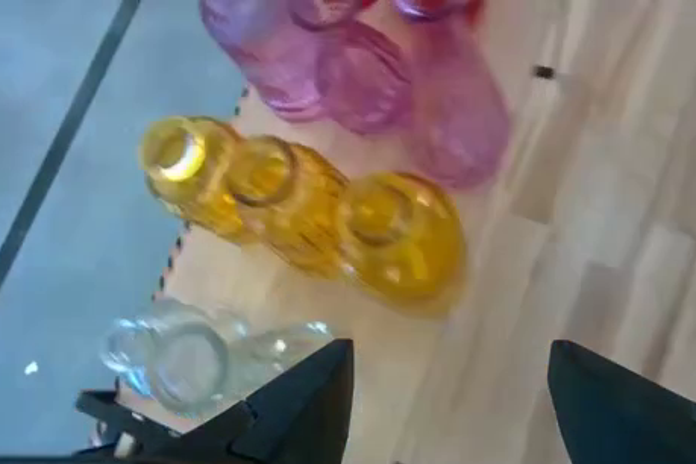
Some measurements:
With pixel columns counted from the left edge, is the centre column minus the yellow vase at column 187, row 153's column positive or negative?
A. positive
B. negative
A.
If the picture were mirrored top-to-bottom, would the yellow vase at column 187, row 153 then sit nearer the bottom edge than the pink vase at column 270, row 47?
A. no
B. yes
A.
